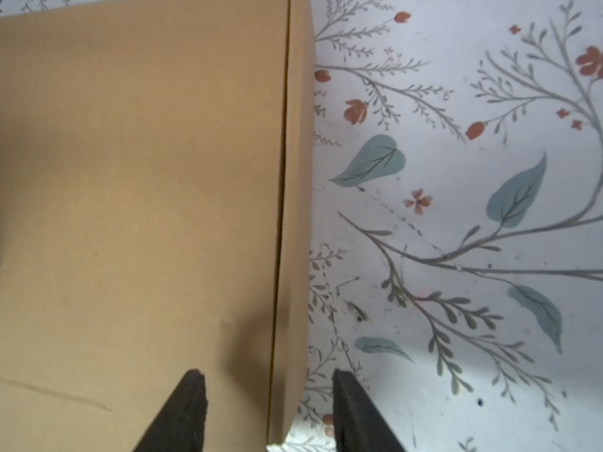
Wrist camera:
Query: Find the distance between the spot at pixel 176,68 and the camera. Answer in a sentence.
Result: The spot at pixel 176,68 sits about 0.114 meters away.
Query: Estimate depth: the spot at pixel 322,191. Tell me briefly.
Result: Roughly 0.160 meters from the viewpoint.
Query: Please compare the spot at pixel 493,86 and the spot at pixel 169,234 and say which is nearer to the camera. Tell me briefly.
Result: The spot at pixel 169,234, by the look of it.
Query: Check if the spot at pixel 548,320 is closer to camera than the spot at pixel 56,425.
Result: nope
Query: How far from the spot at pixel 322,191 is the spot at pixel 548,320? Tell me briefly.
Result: About 0.106 meters.
